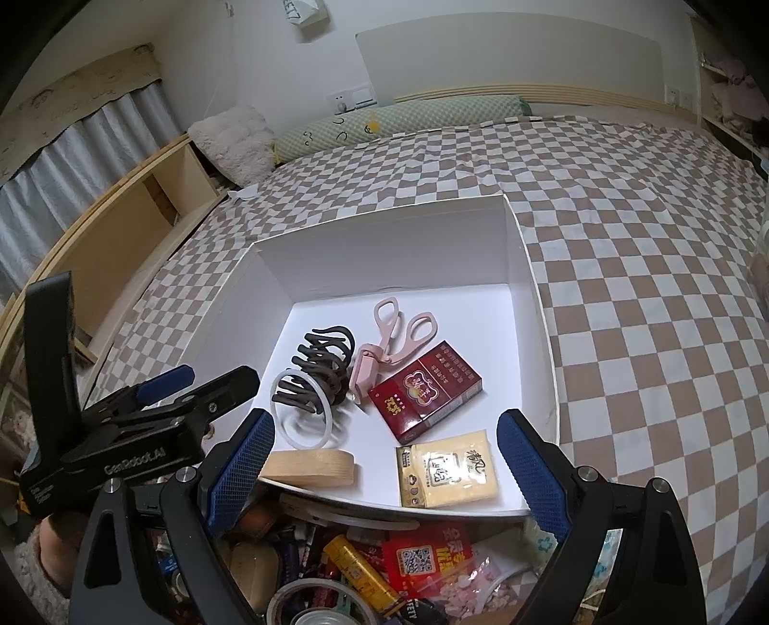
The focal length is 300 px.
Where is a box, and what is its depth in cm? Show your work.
Pixel: (426, 391)
Opposite edges: (384, 419), (467, 364)
Span in the image = sqrt((467 - 384)^2 + (419 - 364)^2) = 100 px
Physical span: about 8.6 cm
Distance = focal length * physical span / span in the image = 300 * 8.6 / 100 = 25.8 cm
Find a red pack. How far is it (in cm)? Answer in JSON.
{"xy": [417, 556], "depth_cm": 17.0}
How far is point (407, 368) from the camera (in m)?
0.270
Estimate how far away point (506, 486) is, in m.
0.199
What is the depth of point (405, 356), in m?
0.296
